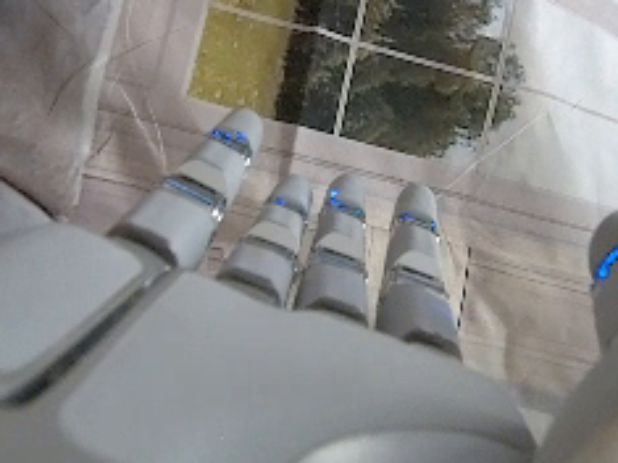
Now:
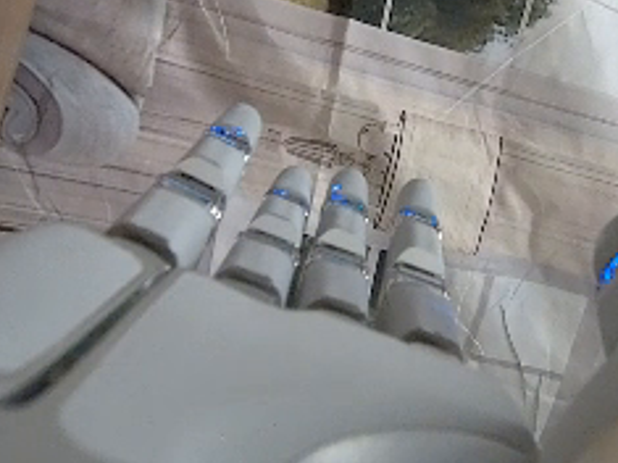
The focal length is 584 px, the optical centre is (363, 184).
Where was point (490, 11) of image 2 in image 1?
[451, 114]
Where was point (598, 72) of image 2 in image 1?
[569, 175]
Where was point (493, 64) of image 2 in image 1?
[456, 169]
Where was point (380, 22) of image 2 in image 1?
[332, 128]
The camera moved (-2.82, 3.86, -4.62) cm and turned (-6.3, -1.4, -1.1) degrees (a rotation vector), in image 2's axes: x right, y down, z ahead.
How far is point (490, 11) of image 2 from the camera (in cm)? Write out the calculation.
Match in image 1: (451, 114)
Lens distortion: small, but non-square pixels can throw off triangulation
Depth ≈ 54.2 cm
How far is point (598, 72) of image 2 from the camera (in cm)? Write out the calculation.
Match in image 1: (569, 175)
Lens distortion: small, but non-square pixels can throw off triangulation
Depth ≈ 55.8 cm
